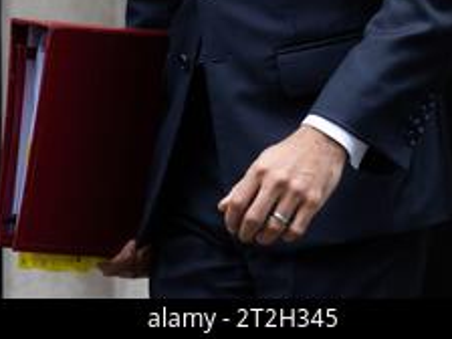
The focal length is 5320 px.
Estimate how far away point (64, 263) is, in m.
9.398
